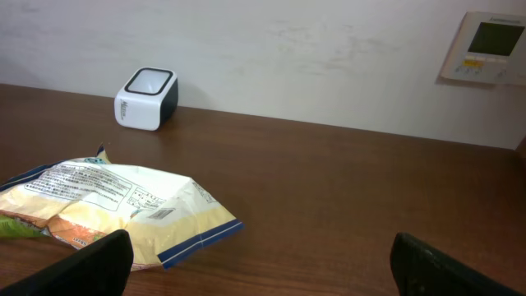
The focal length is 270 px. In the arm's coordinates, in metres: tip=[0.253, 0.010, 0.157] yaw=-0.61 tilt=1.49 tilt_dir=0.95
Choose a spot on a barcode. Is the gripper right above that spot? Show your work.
Barcode: at (161, 213)
Spot straight below the gripper: below the picture
Offset right in the picture ≈ -0.086 m
Offset up in the picture ≈ 0.124 m
Picture right, in the arm's axes = (cos(yaw), sin(yaw)) = (cos(-0.61), sin(-0.61)) = (0.820, -0.573)
Picture up, in the arm's axes = (-sin(yaw), cos(yaw)) = (0.573, 0.820)
Move = offset right · picture right + offset up · picture up = -0.086 · (0.820, -0.573) + 0.124 · (0.573, 0.820) = (0.001, 0.151) m
Target = tip + move = (0.253, 0.010) + (0.001, 0.151) = (0.254, 0.161) m
Distance to move = √(0.001² + 0.151²) = 0.151 m
Lined up (within 0.02 m)? 0.151 ≥ 0.02, so no
